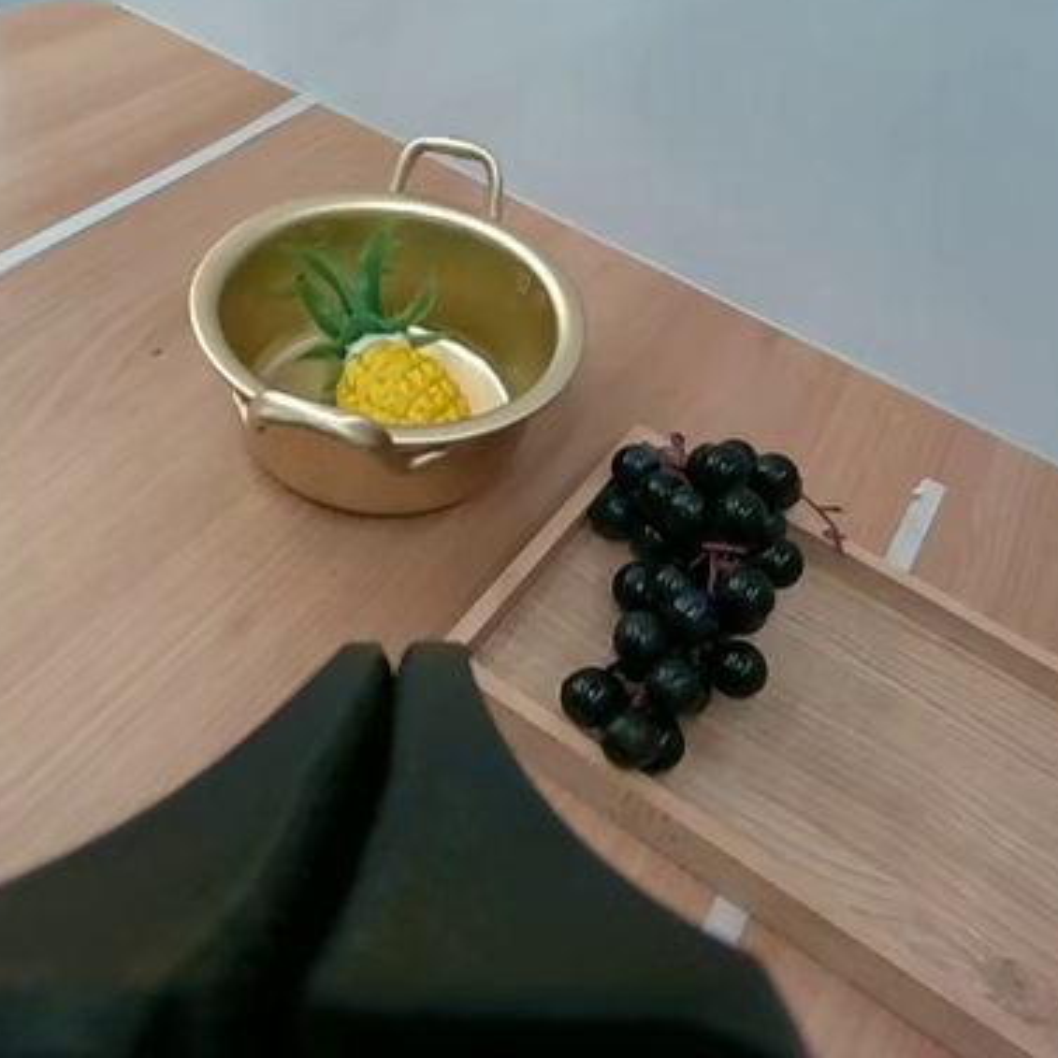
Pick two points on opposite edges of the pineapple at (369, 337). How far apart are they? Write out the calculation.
Real size ≈ 5.4 cm
Opposite edges: (307, 356), (420, 322)
Size in the image = √((420 - 307)² + (356 - 322)²) = 118 px
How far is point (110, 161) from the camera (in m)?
0.634
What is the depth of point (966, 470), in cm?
55.2
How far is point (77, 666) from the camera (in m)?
0.397
